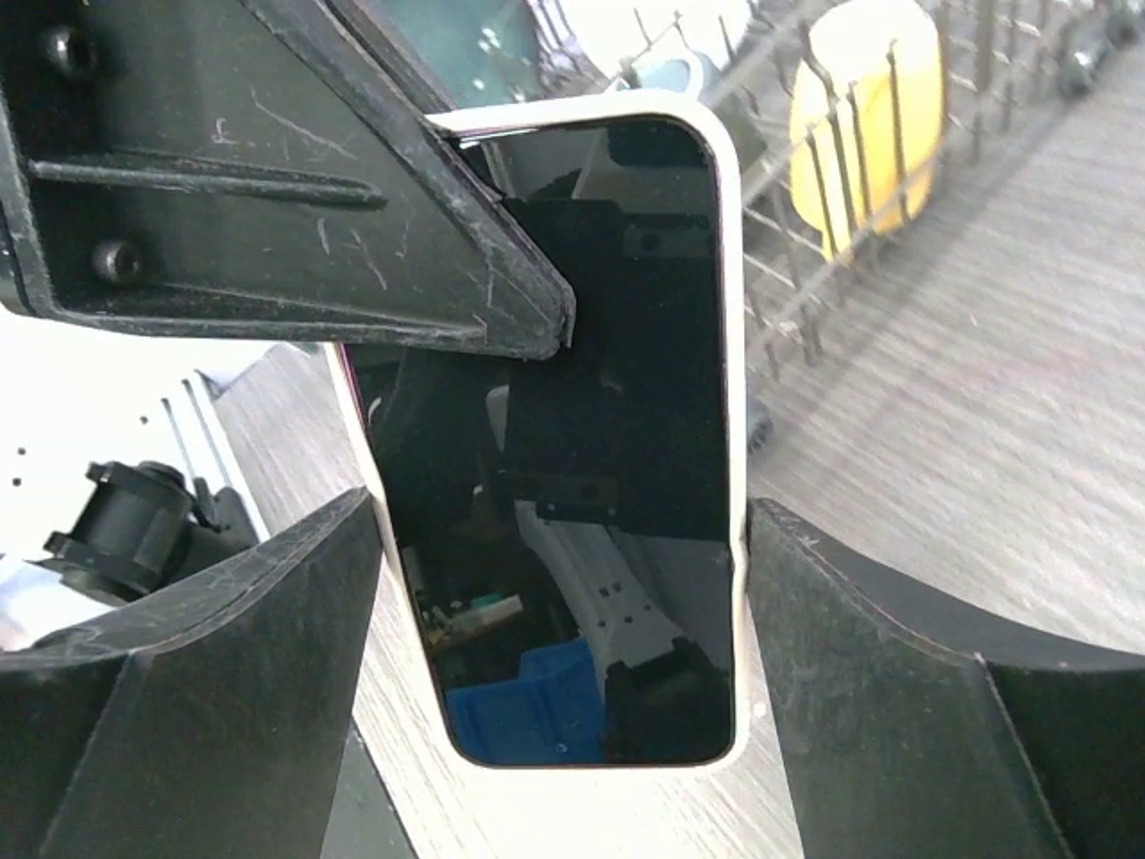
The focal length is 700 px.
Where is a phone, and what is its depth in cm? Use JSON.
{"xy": [562, 496], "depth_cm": 13.4}
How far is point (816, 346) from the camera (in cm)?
43.7
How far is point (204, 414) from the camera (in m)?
0.701
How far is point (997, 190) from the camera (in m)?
0.440
